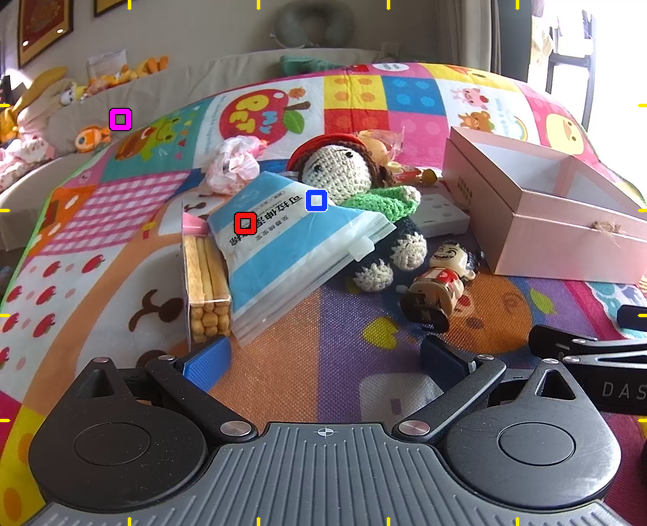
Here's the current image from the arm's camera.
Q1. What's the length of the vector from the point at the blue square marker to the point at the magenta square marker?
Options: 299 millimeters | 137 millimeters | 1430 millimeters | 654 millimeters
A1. 1430 millimeters

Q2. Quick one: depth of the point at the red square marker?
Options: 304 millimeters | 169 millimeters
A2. 169 millimeters

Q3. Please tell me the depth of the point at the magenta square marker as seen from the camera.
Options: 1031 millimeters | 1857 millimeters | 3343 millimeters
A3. 1031 millimeters

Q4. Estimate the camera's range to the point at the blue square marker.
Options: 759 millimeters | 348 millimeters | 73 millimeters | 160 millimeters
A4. 160 millimeters

